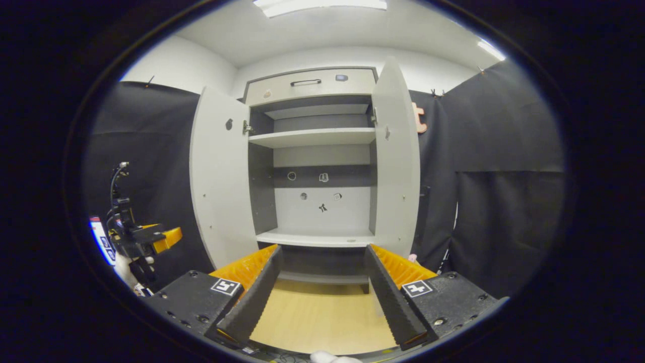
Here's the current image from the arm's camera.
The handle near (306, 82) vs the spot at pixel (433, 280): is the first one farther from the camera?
yes

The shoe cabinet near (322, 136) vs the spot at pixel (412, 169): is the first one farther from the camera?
yes

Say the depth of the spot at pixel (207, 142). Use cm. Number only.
35.8

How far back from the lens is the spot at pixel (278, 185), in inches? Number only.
34.0

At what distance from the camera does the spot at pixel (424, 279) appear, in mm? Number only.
74

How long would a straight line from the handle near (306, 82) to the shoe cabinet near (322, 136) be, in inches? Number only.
10.1

